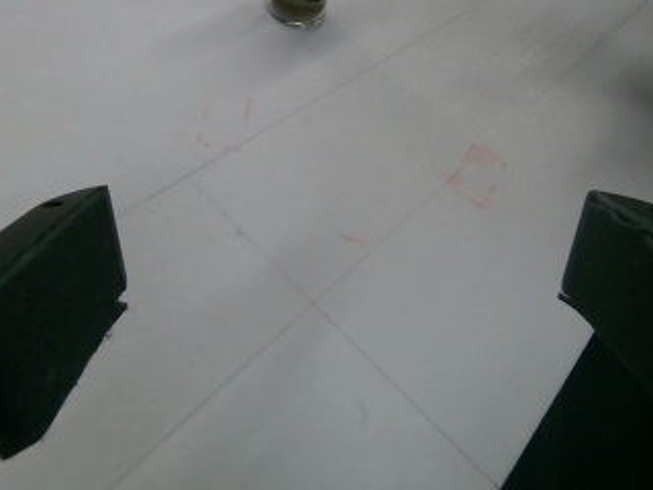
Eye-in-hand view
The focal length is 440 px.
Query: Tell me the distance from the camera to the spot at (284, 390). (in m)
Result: Approximately 0.18 m.
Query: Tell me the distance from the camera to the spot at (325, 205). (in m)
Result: Approximately 0.23 m.
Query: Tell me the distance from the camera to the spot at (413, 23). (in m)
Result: Approximately 0.33 m.
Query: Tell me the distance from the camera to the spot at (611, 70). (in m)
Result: Approximately 0.36 m.
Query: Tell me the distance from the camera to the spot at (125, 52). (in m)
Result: Approximately 0.26 m.
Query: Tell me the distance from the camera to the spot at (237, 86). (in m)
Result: Approximately 0.26 m.
